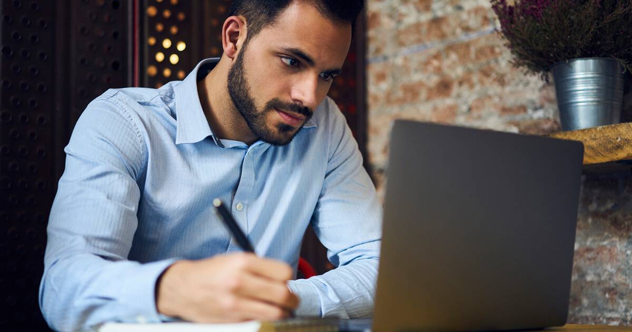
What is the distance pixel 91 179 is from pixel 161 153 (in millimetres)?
216

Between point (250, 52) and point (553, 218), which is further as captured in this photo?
point (250, 52)

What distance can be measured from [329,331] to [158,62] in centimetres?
134

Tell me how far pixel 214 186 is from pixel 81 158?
0.28 m

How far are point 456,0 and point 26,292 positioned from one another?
5.00 feet

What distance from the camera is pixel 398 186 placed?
73 cm

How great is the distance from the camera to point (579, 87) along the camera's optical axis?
1433mm

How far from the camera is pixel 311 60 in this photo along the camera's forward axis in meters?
1.23

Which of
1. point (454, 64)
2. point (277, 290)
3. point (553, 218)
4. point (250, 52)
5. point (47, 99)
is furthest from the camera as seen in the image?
point (454, 64)

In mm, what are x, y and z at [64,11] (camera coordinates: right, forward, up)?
(-665, 1653, 409)

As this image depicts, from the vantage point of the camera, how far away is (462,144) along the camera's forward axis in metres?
0.79

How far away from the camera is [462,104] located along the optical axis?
200 centimetres

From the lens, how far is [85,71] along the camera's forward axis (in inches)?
66.4

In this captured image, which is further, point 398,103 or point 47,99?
point 398,103

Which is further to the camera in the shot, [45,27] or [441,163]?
[45,27]

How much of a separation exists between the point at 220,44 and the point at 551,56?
0.99 m

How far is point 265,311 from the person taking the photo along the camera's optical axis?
70 centimetres

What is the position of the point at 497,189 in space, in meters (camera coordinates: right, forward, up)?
(0.24, 0.83, -0.03)

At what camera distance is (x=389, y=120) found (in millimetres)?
2225

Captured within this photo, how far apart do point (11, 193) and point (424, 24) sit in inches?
54.2

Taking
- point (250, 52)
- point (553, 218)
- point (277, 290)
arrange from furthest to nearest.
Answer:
point (250, 52) > point (553, 218) > point (277, 290)

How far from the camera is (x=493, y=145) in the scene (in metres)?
0.82

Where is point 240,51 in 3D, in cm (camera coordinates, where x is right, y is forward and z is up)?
(-16, 134, 25)
